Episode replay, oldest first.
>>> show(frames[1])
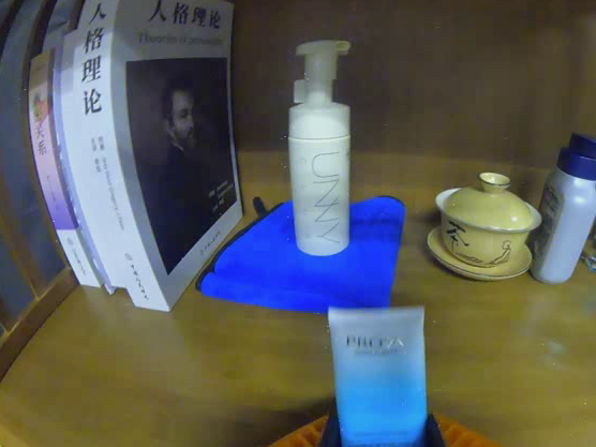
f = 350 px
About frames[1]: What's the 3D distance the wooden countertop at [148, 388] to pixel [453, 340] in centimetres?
The Euclidean distance from the wooden countertop at [148, 388] to pixel [453, 340] measures 19.0 cm.
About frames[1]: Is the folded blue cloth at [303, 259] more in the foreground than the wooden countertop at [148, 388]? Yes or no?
no
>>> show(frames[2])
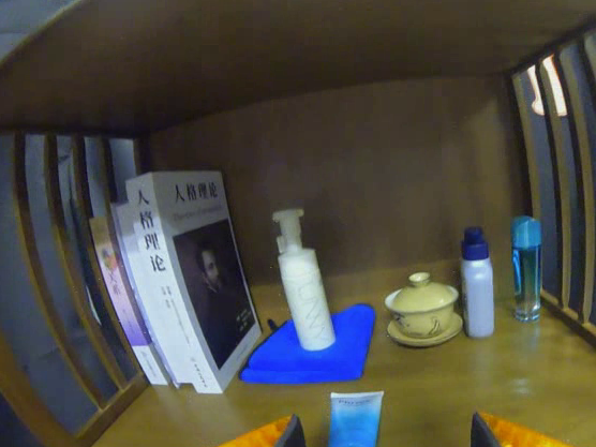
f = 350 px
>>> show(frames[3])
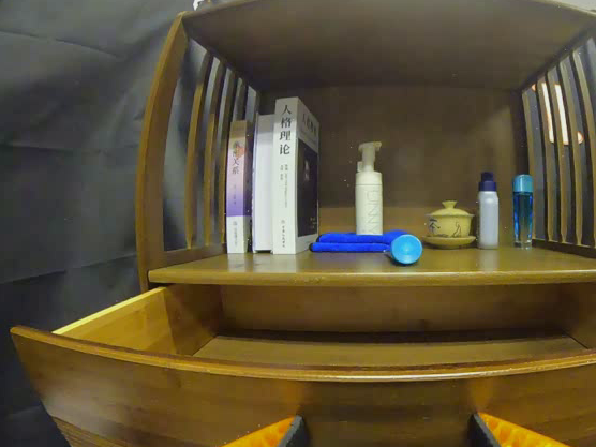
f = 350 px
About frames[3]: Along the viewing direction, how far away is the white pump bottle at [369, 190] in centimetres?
Seen from the camera, the white pump bottle at [369, 190] lies at a depth of 54.4 cm.
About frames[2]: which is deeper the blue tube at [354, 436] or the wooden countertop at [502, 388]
Seen from the camera, of the blue tube at [354, 436] and the wooden countertop at [502, 388] the further one is the wooden countertop.
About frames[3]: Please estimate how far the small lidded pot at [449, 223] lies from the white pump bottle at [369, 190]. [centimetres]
distance from the small lidded pot at [449, 223] to the white pump bottle at [369, 190] is roughly 13.9 cm
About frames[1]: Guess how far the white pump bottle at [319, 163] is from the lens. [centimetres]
From where the picture was taken, the white pump bottle at [319, 163] is about 23.3 cm away.
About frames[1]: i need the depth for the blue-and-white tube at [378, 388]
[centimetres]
The camera's distance to the blue-and-white tube at [378, 388] comes out to 11.1 cm.
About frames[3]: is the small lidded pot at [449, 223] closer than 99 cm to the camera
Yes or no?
yes
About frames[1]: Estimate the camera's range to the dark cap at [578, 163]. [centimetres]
Measured from the camera, the dark cap at [578, 163] is 18.4 cm away.
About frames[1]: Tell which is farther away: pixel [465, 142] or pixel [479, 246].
Given pixel [465, 142] and pixel [479, 246], the farther one from the lens is pixel [465, 142].
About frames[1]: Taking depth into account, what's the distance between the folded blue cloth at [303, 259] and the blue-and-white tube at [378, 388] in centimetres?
distance from the folded blue cloth at [303, 259] to the blue-and-white tube at [378, 388] is roughly 14.8 cm
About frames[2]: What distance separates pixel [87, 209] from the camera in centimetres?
In camera coordinates, pixel [87, 209] has a depth of 35.4 cm.
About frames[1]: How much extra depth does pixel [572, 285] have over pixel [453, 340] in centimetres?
Behind pixel [453, 340], at a greater camera distance, sits pixel [572, 285], by 3.2 cm.
